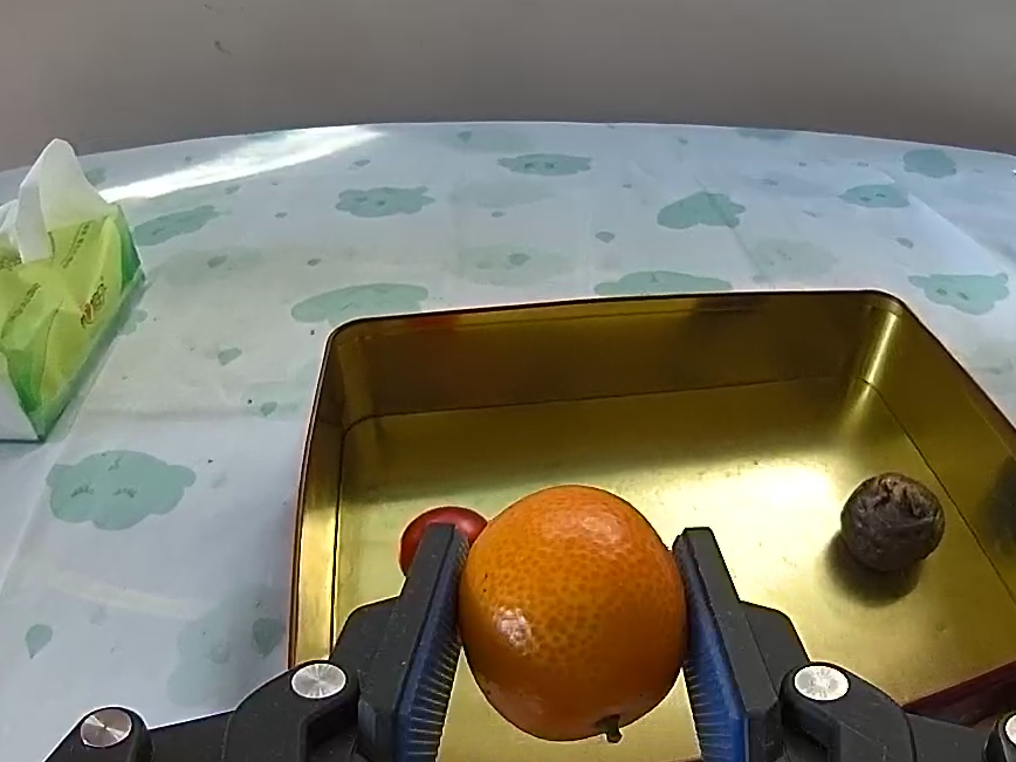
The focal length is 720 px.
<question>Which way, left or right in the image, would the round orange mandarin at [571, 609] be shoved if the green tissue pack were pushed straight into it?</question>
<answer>Right</answer>
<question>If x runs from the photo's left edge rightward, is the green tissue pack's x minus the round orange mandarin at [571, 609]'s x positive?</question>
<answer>No</answer>
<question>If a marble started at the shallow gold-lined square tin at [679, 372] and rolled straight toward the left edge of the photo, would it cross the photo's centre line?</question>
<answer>Yes</answer>
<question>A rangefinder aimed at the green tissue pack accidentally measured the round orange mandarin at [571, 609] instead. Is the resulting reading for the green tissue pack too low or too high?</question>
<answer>Too low</answer>
